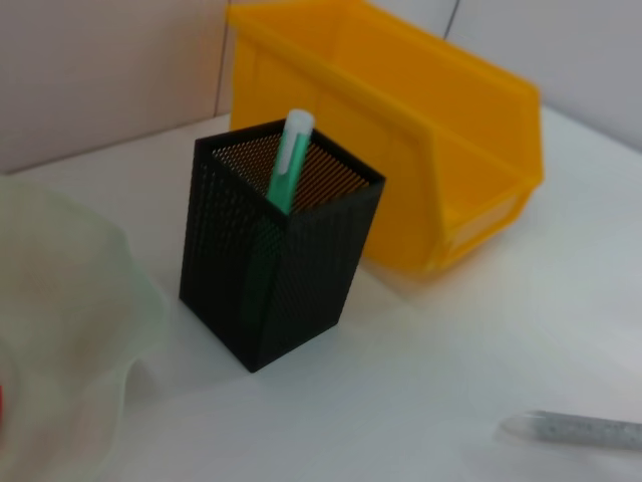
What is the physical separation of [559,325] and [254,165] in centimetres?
24.3

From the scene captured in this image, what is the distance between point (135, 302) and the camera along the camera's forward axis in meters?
0.293

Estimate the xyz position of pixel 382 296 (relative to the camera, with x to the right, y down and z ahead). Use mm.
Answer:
(46, 36, 407)

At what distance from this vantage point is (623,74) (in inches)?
27.12

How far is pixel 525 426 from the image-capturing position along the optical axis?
339 millimetres

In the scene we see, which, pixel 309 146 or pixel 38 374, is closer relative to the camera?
pixel 38 374

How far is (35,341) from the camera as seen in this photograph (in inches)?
12.35

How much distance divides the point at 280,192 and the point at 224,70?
9.05 inches

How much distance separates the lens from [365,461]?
307 millimetres

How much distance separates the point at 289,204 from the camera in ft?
1.106

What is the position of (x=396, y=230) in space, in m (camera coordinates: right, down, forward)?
(0.054, -0.008, 0.398)

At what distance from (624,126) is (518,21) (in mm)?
175

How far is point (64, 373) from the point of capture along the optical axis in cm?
30.4

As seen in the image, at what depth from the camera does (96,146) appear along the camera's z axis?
0.463 metres

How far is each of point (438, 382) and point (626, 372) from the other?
0.140m

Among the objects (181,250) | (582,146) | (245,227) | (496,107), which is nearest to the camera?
(245,227)

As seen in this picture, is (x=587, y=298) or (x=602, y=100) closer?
(x=587, y=298)

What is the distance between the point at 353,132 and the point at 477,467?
21.0 cm

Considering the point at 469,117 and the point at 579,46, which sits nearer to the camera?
the point at 469,117

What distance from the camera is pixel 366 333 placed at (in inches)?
14.82

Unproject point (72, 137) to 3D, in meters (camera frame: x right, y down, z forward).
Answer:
(-0.173, -0.076, 0.443)

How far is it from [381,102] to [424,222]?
0.077 m

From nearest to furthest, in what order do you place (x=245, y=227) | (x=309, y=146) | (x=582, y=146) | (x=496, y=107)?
(x=245, y=227) → (x=309, y=146) → (x=496, y=107) → (x=582, y=146)
